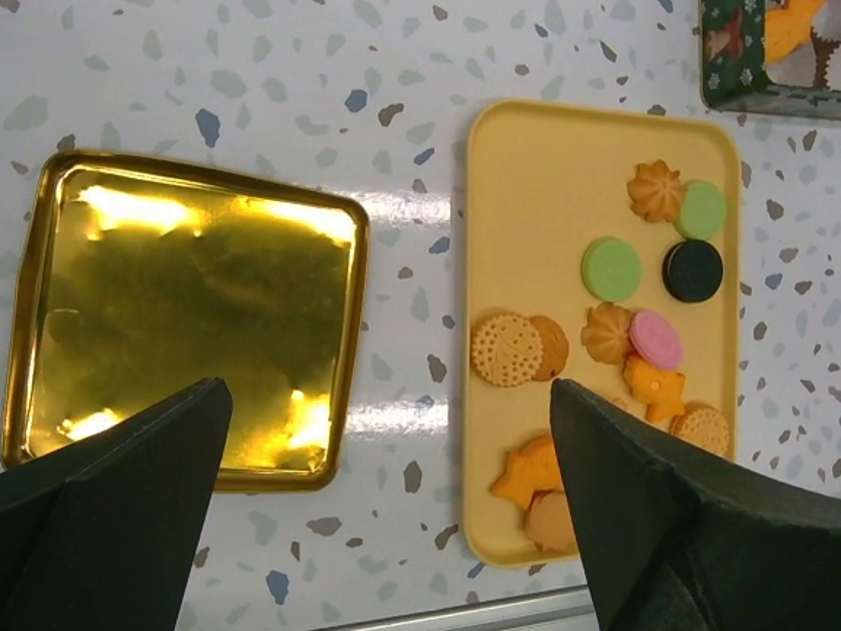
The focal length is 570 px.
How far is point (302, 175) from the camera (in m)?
0.339
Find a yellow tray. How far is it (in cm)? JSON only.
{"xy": [550, 166], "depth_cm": 38.6}
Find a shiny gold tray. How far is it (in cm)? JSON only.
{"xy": [171, 274], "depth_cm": 31.7}
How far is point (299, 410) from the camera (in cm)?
33.8
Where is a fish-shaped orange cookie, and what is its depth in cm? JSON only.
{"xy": [790, 21], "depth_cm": 40.7}
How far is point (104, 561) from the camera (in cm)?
8.7
